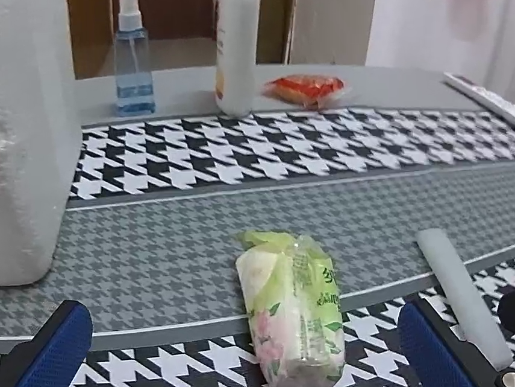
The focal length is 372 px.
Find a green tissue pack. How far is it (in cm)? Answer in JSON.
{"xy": [294, 310], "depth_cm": 14.9}
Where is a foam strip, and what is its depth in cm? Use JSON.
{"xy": [461, 296], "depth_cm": 18.2}
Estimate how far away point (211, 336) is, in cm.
17.1
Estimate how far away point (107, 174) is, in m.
0.28
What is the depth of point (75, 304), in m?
0.10
